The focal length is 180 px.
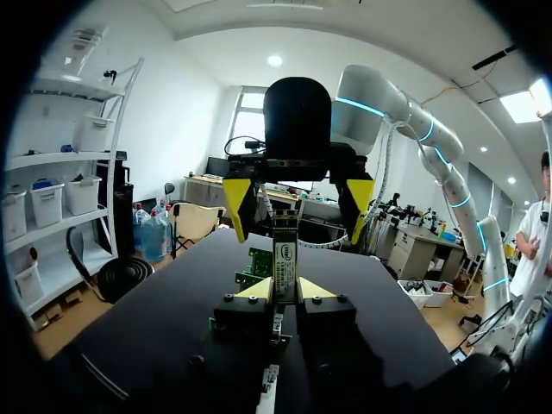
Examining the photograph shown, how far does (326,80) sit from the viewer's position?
2.163 metres

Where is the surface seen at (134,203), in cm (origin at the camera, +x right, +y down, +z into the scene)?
(-177.3, -8.2, 159.9)

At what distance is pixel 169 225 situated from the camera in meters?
1.548

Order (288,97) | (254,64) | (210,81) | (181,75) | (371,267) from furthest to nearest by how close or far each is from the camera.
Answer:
(210,81) → (254,64) → (181,75) → (371,267) → (288,97)

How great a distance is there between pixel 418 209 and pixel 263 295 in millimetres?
3391

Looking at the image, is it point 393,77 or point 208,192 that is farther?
point 208,192

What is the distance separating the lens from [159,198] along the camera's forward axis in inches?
82.81

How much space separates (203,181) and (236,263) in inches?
91.26

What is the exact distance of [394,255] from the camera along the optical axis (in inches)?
71.71

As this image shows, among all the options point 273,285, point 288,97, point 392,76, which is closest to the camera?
point 273,285

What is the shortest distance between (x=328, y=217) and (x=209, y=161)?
7.713 feet

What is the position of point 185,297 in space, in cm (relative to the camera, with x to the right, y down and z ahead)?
(-19.6, 17.1, 29.3)

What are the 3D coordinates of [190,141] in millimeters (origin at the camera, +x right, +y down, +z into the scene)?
(-1489, -1106, 2443)

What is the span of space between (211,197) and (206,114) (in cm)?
150.7

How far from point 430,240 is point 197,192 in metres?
3.455

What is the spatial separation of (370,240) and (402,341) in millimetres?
2553

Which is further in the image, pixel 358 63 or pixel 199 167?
pixel 199 167

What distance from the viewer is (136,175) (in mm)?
1599

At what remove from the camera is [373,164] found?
2.830 metres

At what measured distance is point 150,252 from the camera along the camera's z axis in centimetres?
140.4

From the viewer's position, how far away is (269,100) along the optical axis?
0.158m

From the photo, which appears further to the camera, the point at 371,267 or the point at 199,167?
the point at 199,167

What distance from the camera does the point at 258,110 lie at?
2986 mm
